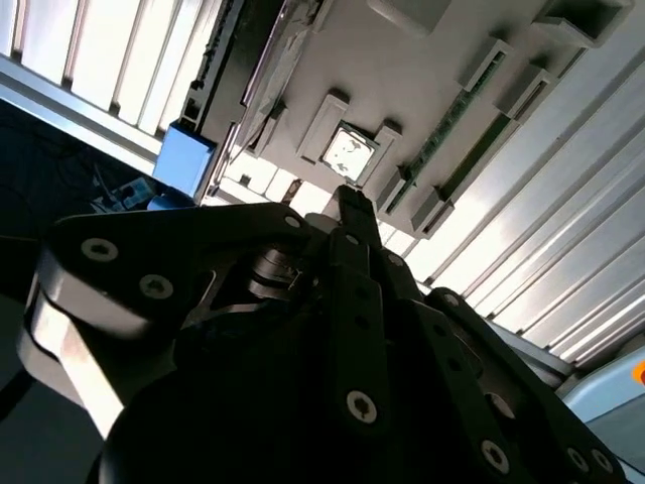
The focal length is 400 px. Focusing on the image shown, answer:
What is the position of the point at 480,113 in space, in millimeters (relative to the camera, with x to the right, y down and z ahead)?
(119, -95, 297)

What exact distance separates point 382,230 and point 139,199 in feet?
3.77

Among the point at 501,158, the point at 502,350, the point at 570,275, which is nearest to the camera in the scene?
the point at 502,350

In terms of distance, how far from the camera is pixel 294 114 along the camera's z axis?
0.31 metres

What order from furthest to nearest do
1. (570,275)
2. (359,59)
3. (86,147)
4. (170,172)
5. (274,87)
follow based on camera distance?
(86,147) → (570,275) → (359,59) → (274,87) → (170,172)

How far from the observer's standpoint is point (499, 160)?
323mm

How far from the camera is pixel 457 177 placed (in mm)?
319

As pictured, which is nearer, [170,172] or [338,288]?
[338,288]

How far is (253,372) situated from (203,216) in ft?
0.15

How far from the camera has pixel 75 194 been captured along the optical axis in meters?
1.32

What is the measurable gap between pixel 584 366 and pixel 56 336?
1.651 feet

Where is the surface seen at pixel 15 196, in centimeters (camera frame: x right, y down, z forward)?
(-103.5, -14.8, 133.5)

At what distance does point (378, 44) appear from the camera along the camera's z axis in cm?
27.8

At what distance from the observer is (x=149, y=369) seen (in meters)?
0.07

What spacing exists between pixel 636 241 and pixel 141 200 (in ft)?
4.26

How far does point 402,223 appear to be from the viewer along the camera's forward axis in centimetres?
35.0

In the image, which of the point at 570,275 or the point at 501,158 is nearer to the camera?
the point at 501,158

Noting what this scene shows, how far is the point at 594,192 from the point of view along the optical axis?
33.1cm

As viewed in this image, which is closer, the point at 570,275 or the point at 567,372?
the point at 570,275

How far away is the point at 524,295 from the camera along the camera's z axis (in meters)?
0.39

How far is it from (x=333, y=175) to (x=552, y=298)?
0.25 metres

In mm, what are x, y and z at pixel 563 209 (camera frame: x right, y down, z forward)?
(209, -26, 341)

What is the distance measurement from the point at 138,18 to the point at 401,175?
8.94 inches
